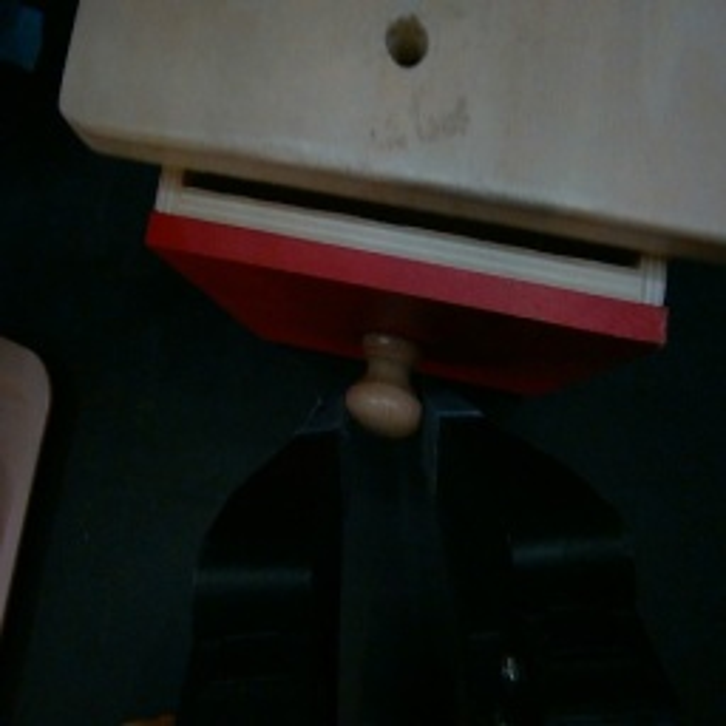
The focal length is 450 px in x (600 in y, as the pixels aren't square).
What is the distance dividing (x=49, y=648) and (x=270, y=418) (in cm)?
12.5

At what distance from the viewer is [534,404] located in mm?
192

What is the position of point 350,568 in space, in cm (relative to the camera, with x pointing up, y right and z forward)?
(-6.6, -0.6, 18.9)

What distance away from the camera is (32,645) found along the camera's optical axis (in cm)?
19.7

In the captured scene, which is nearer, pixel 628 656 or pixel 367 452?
pixel 628 656

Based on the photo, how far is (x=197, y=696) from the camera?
0.066 metres

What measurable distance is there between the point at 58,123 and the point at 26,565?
16.5 cm

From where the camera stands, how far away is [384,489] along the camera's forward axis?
19.2cm

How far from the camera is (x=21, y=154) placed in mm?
229

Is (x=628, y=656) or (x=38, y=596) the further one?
(x=38, y=596)

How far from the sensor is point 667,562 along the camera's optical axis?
0.589 feet

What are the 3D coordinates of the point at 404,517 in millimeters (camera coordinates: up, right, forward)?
(-50, 17, 190)

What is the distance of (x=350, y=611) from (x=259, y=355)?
0.305 feet

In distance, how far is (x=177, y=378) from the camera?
8.15 inches

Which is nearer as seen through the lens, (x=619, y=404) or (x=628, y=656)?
(x=628, y=656)

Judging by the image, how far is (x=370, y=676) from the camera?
0.183 meters

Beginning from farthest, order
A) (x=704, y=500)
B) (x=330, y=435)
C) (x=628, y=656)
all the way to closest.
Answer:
(x=704, y=500) → (x=330, y=435) → (x=628, y=656)

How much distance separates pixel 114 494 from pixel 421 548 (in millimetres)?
140

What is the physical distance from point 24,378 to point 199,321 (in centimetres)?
8.3

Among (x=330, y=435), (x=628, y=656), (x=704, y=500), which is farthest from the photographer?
(x=704, y=500)

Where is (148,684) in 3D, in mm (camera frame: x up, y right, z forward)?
(-105, -94, 191)

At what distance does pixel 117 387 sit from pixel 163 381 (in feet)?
0.074

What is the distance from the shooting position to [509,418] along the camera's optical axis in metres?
0.192
